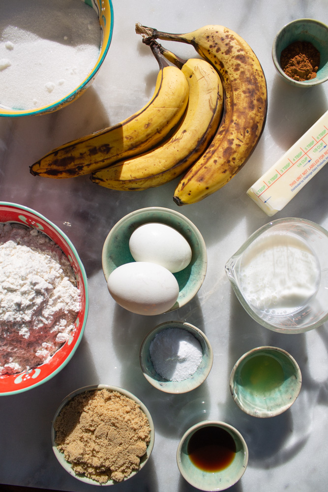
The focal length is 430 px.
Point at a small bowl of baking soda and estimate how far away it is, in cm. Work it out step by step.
Pixel: (176, 357)
Opposite edges: (140, 350), (212, 363)
Apparent size = √((212 - 140)² + (363 - 350)²) = 73 px
Physical size ≈ 6.9 cm
Distance = focal length · physical size / apparent size = 430 · 6.9 / 73 = 40.6 cm
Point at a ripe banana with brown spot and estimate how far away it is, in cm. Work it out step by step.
Pixel: (234, 108)
Opposite edges: (221, 186), (227, 28)
Apparent size = √((227 - 221)² + (186 - 28)²) = 158 px
Physical size ≈ 14.1 cm
Distance = focal length · physical size / apparent size = 430 · 14.1 / 158 = 38.4 cm
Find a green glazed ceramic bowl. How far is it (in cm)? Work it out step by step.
Pixel: (168, 218)
Opposite edges: (111, 229), (206, 267)
Apparent size = √((206 - 111)² + (267 - 229)²) = 102 px
Physical size ≈ 9.5 cm
Distance = focal length · physical size / apparent size = 430 · 9.5 / 102 = 40.0 cm
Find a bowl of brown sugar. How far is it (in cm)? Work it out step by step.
Pixel: (102, 434)
Opposite edges: (52, 421), (152, 447)
Apparent size = √((152 - 52)² + (447 - 421)²) = 103 px
Physical size ≈ 9.3 cm
Distance = focal length · physical size / apparent size = 430 · 9.3 / 103 = 38.8 cm
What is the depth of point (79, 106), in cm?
43.3
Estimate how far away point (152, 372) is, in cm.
39.9
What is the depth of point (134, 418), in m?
0.388
